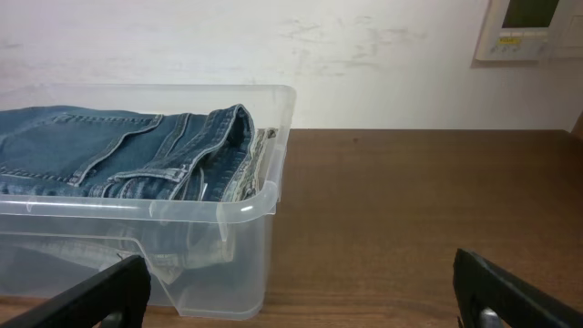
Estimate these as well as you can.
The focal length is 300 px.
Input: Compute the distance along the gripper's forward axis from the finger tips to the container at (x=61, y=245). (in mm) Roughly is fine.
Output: 109
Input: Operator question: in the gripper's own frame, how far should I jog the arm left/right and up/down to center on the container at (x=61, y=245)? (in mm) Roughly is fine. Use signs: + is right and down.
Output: -179, 83
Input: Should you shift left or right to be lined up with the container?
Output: left
